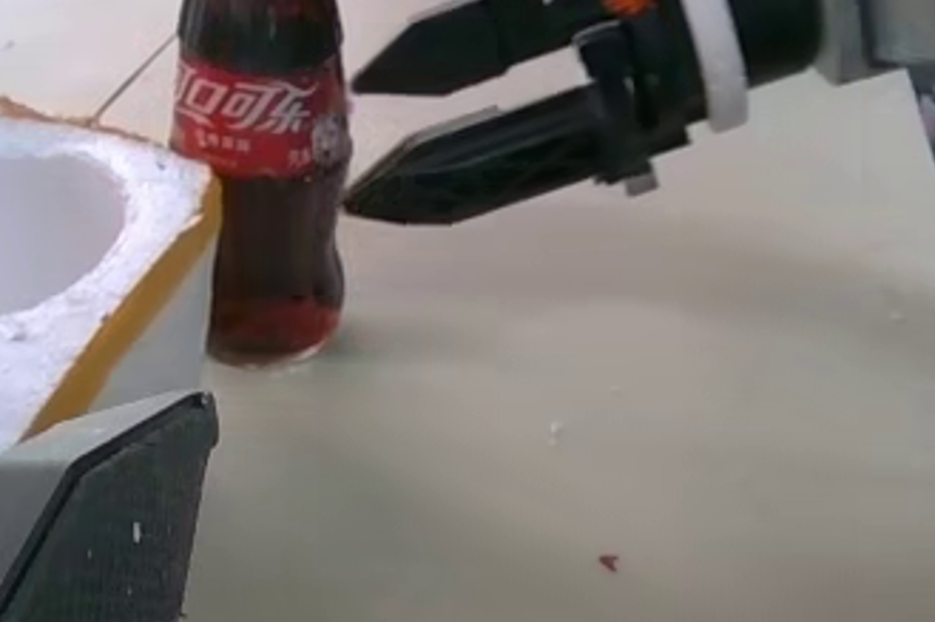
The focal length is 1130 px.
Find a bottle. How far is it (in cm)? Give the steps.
Pixel: (260, 86)
Edges: (180, 73), (342, 73)
Size in pixels = 342 - 180 = 162 px
True size ~ 4.6 cm
Distance = focal length * true size / size in pixels = 1130 * 4.6 / 162 = 32.1 cm
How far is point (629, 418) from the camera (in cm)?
38.0
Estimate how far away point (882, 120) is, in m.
0.614
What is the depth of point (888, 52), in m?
0.315
